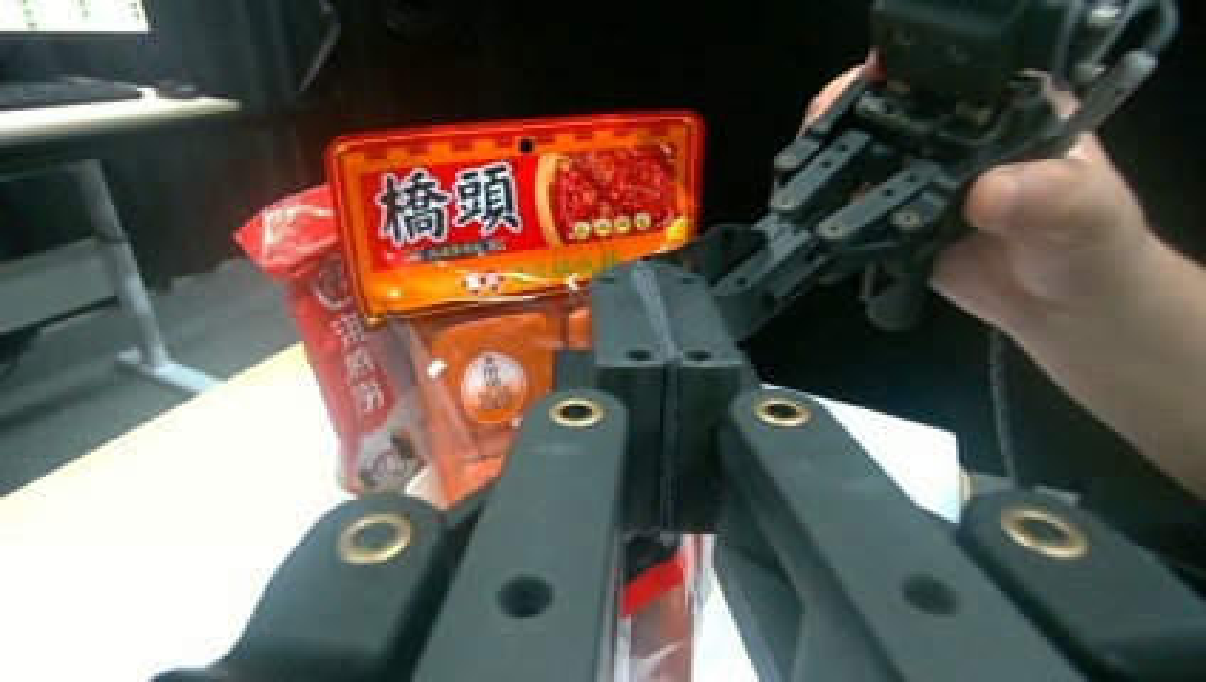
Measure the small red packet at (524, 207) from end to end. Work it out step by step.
Actual size ≈ 18.2 cm
Endpoints: (343, 230), (699, 186)
Size in pixels = √((699 − 343)² + (230 − 186)²) = 359 px
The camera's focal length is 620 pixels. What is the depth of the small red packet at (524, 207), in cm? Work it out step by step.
Depth = focal length × actual size / size in pixels = 620 × 18.2 / 359 = 31.4 cm
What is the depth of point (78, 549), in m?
0.352
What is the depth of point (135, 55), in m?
1.799
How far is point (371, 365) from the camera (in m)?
0.318
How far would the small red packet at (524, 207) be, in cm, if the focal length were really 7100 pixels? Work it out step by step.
Depth = focal length × actual size / size in pixels = 7100 × 18.2 / 359 = 359.9 cm
